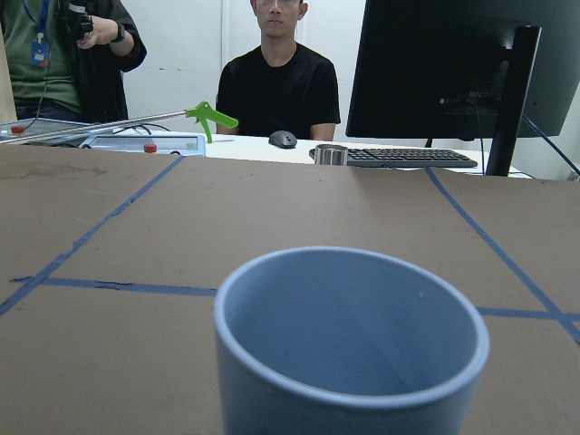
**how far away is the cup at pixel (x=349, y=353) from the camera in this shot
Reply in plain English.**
I'd estimate 16.8 cm.

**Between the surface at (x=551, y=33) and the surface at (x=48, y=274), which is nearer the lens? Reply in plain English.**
The surface at (x=48, y=274) is closer to the camera.

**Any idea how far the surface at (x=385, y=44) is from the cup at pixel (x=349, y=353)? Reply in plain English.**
Straight line: 63.6 cm.

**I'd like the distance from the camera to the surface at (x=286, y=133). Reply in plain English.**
It's roughly 127.0 cm from the lens.

